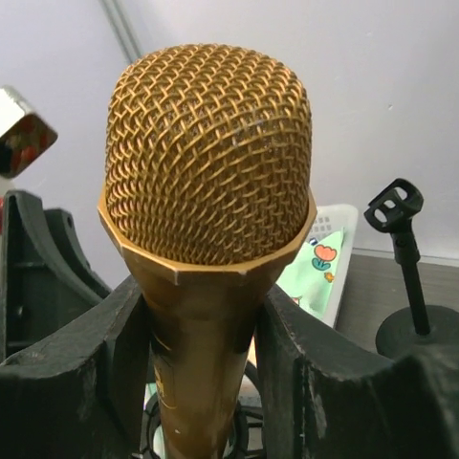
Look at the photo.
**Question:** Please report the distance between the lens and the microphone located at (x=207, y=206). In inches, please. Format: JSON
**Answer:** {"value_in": 3.2}

